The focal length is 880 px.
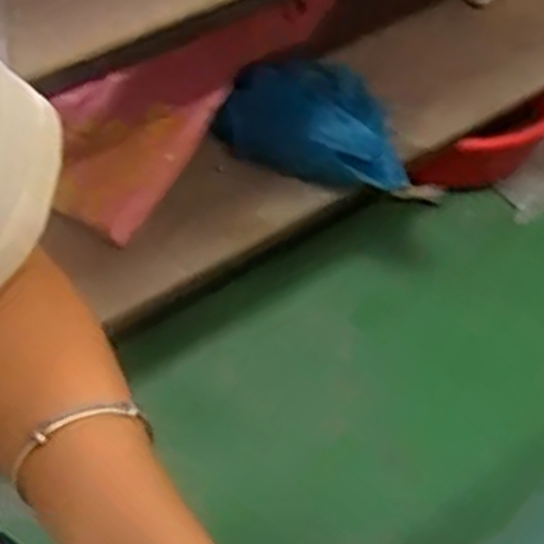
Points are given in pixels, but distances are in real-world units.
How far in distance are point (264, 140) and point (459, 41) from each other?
1.429 ft

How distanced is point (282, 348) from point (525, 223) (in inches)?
19.16

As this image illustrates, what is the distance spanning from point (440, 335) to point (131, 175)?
1.825 ft

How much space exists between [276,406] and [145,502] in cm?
97.7

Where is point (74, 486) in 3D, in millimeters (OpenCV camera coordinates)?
(-79, 87, 355)

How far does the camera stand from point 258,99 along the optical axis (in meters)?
1.185

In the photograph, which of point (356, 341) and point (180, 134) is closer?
point (180, 134)

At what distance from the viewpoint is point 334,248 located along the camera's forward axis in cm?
146.6

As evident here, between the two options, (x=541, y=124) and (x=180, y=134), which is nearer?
(x=180, y=134)

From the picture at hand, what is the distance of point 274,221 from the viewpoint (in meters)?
1.222

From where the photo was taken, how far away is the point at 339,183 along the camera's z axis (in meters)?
1.181

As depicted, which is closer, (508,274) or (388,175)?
(388,175)

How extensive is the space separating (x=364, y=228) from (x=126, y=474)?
1.163 meters

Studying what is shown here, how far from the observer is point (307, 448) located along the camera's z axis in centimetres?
126.9

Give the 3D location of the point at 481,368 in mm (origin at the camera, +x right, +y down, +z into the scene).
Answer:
(336, 154, 1371)

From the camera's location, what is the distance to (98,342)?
0.408m

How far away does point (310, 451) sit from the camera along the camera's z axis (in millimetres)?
1264

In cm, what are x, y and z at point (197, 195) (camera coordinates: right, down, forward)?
(-10.0, -10.1, 121.5)

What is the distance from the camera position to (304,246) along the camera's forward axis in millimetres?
1475

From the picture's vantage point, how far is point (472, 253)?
58.06 inches

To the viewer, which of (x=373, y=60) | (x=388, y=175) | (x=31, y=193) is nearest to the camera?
(x=31, y=193)

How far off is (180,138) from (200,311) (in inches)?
12.85

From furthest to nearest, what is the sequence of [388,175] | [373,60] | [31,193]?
[373,60], [388,175], [31,193]
